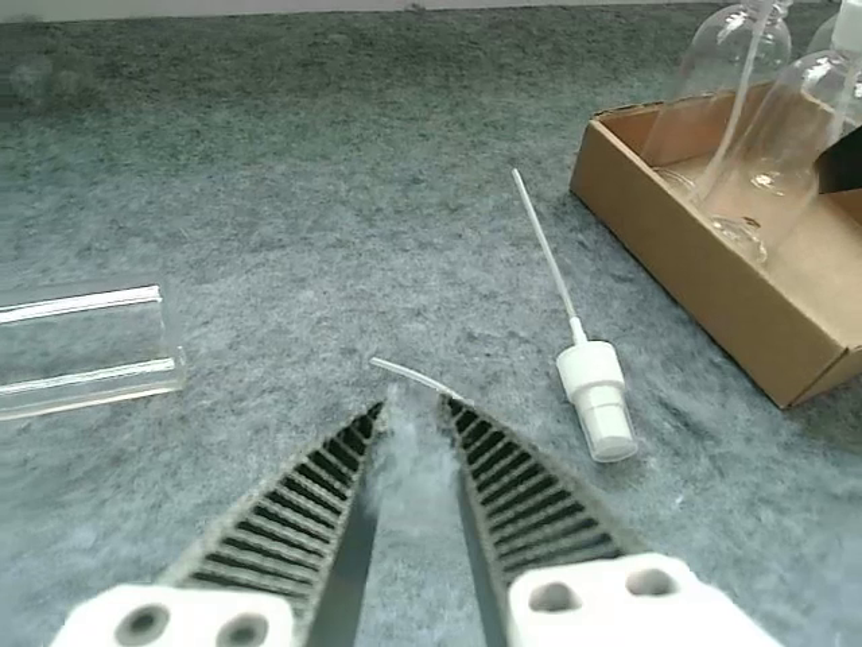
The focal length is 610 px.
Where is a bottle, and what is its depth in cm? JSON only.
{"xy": [741, 47], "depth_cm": 25.9}
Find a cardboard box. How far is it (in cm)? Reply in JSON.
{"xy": [785, 317], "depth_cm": 23.2}
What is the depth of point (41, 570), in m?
0.176
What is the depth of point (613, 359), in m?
0.233
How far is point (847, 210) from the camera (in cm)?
34.3
